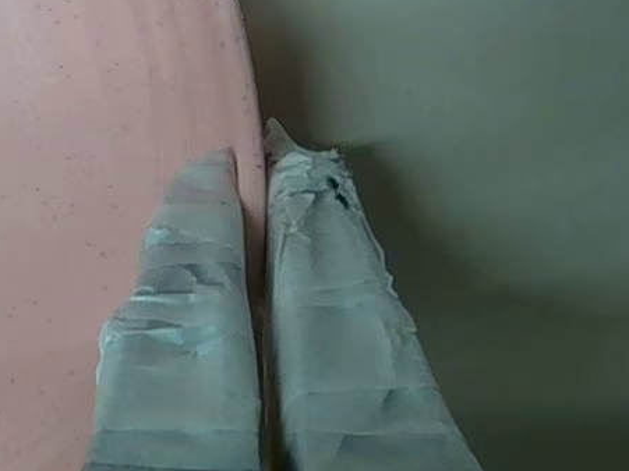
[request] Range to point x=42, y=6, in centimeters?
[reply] Roughly 14.8 centimeters.
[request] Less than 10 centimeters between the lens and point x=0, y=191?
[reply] No.
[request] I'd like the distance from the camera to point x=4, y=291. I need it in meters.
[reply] Roughly 0.171 meters.
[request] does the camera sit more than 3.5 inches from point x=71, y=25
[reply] Yes.
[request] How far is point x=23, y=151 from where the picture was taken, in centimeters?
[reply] Roughly 16.0 centimeters.
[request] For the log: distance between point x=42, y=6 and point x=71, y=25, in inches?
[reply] Roughly 0.3 inches.
